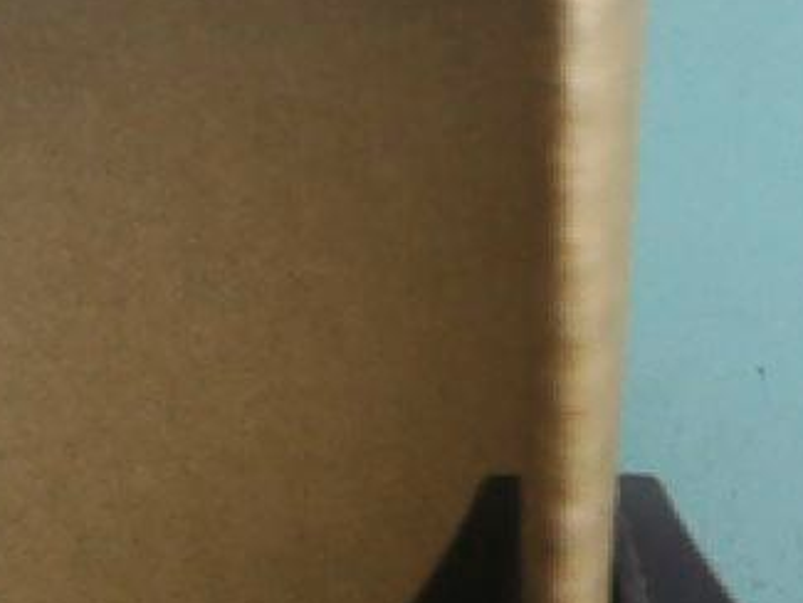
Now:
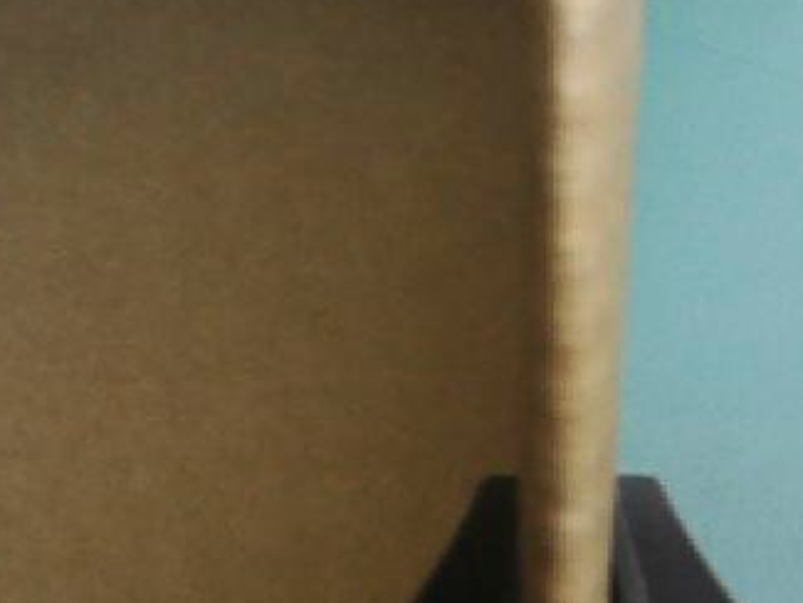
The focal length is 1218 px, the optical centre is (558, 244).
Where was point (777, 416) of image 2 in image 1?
[664, 320]
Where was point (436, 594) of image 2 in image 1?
on the gripper
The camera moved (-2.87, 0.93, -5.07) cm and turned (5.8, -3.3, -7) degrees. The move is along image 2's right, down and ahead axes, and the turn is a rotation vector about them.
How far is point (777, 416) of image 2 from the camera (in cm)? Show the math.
Same point in image 1: (664, 320)
Lens distortion: small
With the camera's turn undone = (664, 320) rotated by (-5.8, 3.3, 7) degrees = (719, 463)
Parallax in x = 719 - 777 = -58 px
Pixels from centre = 719 - 558 = 161 px
Depth = (focal length * move right - pixels from centre * move ahead) / parallax = (1218 * (-2.87) - 161 * (-5.07)) / (-58) = (-3495.66 - (-816.27)) / (-58) = -2679.39 / (-58) = 46.2 cm
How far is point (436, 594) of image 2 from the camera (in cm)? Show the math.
Same point in image 1: it moves with the camera, so can't triangulate
Depth by eye ~ 9.4 cm
